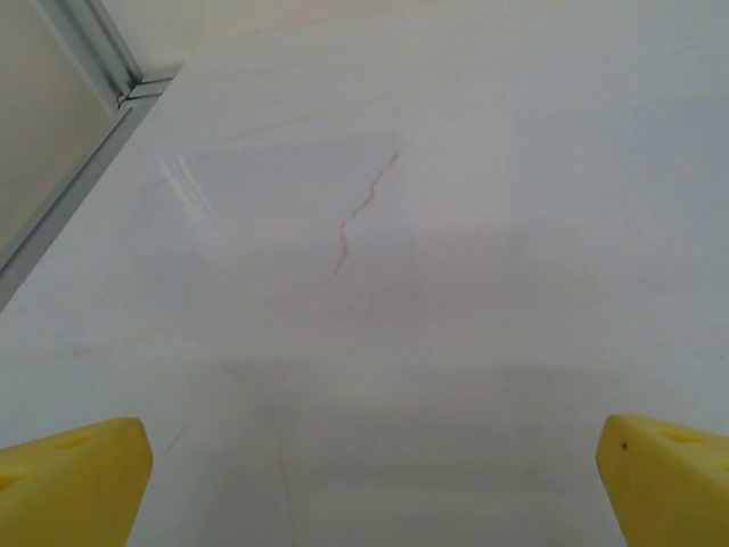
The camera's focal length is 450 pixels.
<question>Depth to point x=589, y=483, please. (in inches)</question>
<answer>Roughly 5.2 in.</answer>
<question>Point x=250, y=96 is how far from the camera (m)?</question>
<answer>Roughly 0.342 m.</answer>
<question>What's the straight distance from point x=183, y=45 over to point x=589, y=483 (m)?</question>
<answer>Roughly 0.492 m.</answer>
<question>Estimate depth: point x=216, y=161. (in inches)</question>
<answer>The depth is 11.4 in.</answer>
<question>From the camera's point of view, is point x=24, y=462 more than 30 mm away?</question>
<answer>yes</answer>
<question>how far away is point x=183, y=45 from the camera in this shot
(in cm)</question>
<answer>44.3 cm, roughly.</answer>
